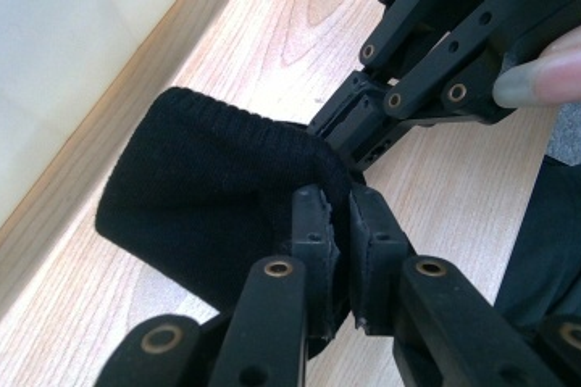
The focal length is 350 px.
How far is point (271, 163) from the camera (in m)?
0.090
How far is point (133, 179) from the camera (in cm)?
9.2
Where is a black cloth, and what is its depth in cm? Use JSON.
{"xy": [213, 165], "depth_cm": 9.2}
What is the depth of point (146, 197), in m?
0.094
